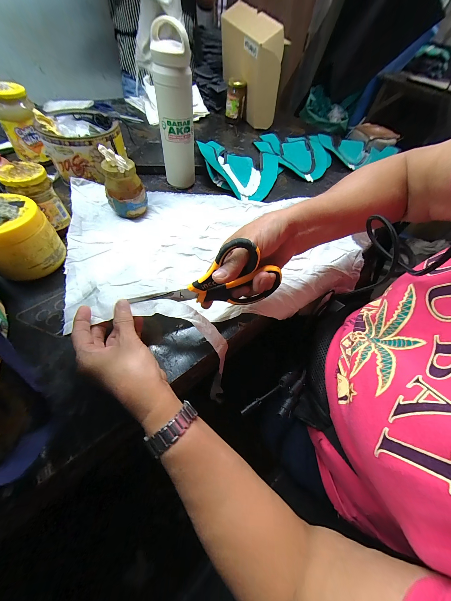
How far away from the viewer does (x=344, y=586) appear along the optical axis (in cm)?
14.7

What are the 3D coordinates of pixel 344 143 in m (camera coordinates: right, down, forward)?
(0.380, -0.503, 0.685)

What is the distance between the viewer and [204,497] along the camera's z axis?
186 mm

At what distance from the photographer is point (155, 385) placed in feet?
0.662

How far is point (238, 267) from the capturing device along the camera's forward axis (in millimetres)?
232

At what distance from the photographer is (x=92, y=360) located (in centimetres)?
21.1

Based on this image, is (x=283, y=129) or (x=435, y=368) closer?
(x=435, y=368)

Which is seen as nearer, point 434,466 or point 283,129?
point 434,466

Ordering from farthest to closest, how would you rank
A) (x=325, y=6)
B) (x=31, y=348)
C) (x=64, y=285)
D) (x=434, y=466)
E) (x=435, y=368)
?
(x=325, y=6), (x=64, y=285), (x=31, y=348), (x=435, y=368), (x=434, y=466)

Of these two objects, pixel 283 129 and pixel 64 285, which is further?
pixel 283 129

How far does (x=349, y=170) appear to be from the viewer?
2.095 ft

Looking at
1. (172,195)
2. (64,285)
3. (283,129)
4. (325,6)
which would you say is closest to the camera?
(64,285)

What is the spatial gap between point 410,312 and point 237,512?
23.9cm

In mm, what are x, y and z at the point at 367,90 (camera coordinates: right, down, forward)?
(931, -1380, 1402)

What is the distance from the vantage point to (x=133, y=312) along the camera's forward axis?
26.7 cm

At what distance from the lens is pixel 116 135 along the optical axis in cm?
43.9

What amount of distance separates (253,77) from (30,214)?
2.430 ft

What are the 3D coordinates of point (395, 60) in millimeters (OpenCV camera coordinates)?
(1025, -1445, 1288)

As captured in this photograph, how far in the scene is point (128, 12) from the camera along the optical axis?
0.806 metres

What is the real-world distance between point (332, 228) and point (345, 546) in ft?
1.023

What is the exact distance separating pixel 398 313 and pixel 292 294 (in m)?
0.136

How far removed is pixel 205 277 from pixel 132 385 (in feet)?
0.431

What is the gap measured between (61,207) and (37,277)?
0.434 feet
